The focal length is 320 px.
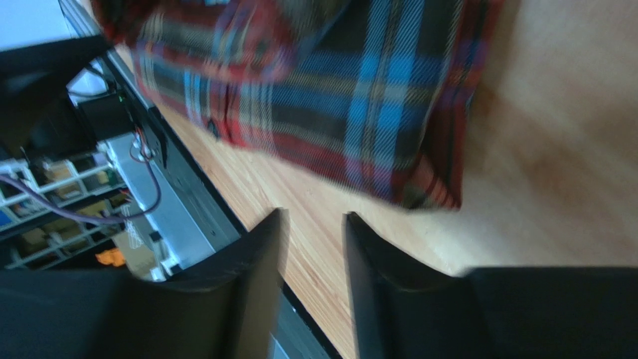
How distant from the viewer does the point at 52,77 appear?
0.589 ft

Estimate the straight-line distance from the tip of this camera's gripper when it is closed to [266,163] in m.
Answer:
0.114

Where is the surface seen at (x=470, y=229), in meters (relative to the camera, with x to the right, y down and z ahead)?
(0.067, 0.022, 0.139)

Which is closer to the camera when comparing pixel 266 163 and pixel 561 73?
pixel 561 73

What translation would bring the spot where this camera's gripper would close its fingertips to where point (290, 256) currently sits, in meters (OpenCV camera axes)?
(-0.022, 0.054, 0.144)

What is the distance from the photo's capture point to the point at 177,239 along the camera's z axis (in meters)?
0.684

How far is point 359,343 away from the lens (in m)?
0.102

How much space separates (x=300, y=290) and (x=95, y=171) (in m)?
4.635

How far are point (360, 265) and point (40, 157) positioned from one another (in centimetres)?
44.6

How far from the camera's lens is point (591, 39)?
8.6cm

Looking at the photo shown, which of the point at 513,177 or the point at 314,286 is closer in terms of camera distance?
the point at 513,177

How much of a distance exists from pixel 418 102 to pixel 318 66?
0.132 ft

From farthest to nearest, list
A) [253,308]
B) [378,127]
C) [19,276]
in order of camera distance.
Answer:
[378,127] → [253,308] → [19,276]

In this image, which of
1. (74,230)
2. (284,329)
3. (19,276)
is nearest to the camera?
(19,276)

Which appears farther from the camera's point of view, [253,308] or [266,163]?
[266,163]

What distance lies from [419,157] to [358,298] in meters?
0.051

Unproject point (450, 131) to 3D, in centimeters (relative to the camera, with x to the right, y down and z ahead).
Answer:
(4.7, -1.6, 11.2)

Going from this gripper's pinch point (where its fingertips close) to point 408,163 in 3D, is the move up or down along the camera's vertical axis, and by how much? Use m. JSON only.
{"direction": "up", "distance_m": 0.022}

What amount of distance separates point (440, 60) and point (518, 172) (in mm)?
53

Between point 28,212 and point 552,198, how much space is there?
5107 mm

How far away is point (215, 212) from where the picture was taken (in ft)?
1.329

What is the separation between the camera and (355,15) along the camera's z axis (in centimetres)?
10.4

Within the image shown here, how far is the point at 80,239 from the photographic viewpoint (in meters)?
4.006

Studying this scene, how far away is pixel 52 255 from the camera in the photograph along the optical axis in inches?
150.18

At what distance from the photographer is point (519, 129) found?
0.355 ft

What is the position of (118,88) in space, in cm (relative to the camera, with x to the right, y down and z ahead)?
(-28.9, -13.3, 46.9)

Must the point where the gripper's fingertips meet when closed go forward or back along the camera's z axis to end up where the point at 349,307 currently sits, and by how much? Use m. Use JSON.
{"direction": "forward", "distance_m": 0.102}
